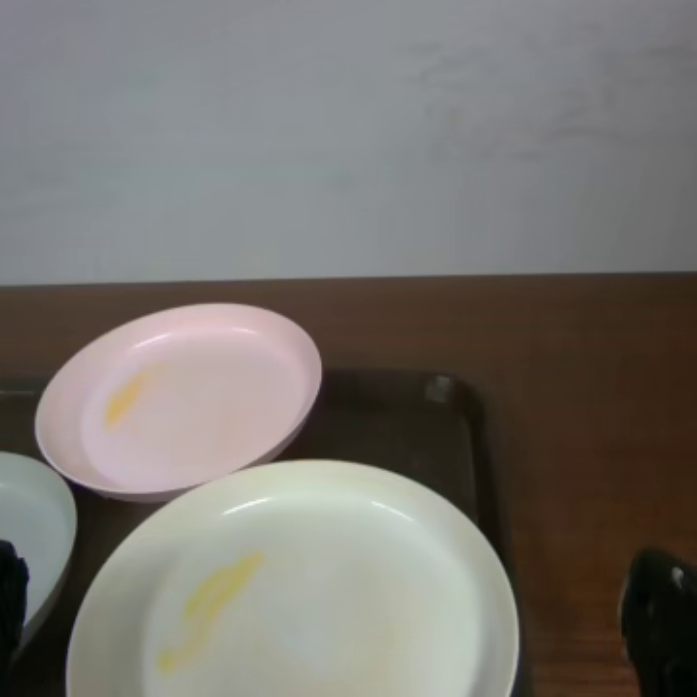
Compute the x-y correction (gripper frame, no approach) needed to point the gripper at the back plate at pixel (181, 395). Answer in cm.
10.0 cm left, then 14.6 cm down

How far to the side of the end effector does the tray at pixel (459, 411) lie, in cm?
9.1 cm right

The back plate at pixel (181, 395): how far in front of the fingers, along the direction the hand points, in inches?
12.5 in

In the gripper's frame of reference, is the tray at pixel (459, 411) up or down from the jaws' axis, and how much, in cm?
14.1 cm down

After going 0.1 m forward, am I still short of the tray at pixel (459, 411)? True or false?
True

